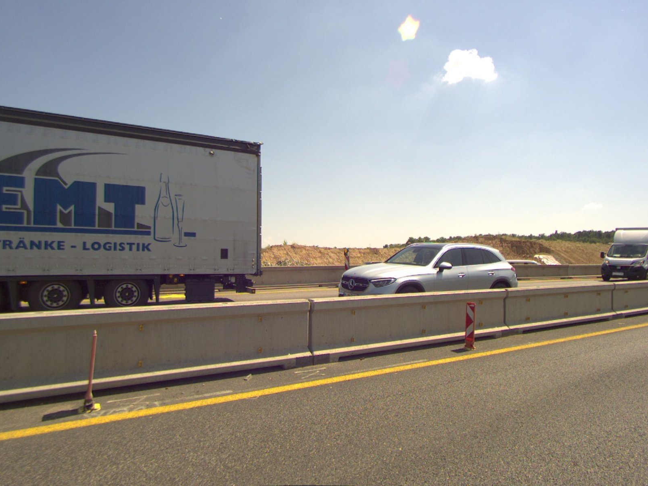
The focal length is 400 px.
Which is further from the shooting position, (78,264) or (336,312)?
(78,264)

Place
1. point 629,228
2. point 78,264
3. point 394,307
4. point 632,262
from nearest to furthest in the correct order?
point 394,307 < point 78,264 < point 632,262 < point 629,228

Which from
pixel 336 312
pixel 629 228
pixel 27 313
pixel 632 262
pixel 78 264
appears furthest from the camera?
pixel 629 228

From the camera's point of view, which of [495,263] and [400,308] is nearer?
[400,308]

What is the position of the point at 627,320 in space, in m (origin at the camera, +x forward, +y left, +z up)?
(8.80, -6.55, -1.60)

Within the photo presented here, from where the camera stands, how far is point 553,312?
8.18m

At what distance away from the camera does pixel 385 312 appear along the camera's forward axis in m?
5.82

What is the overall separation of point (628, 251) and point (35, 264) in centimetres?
2705

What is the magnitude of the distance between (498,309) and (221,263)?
593cm

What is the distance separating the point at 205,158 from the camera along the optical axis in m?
9.14

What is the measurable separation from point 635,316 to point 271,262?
855 cm

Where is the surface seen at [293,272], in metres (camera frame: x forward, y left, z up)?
(15.06, 1.19, -1.07)

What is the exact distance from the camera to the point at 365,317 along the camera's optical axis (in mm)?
5641

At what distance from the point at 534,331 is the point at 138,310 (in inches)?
266

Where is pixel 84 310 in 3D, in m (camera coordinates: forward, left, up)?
(3.93, 2.40, -0.65)

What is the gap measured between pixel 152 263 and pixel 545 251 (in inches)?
3354

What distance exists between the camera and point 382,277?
8.86 meters

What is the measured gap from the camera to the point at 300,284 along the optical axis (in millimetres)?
15392

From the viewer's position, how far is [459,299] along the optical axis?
6.50 m

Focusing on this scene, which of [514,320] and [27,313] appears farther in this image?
[514,320]

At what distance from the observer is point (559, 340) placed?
264 inches

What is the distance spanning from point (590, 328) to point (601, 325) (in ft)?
1.94

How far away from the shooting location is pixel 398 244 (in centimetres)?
7907
